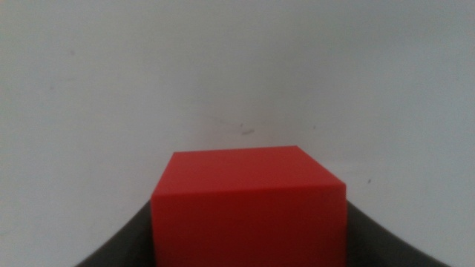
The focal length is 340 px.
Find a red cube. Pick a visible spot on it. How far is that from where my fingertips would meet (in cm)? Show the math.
Where the fingertips would meet: at (251, 215), depth ≈ 11.9 cm
Red cube: at (249, 202), depth ≈ 8.8 cm
Forward = object depth - fingertip depth = 8.8 - 11.9 = -3.1 cm
Right of the fingertips ≈ -0.1 cm
Down from the fingertips ≈ -1.1 cm
Straight-line distance = √(forward² + right² + down²) = √((-3.1)² + (-0.1)² + (-1.1)²) = 3.3 cm
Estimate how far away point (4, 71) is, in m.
0.156
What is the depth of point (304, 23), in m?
0.160
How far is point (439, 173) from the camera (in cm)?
17.1
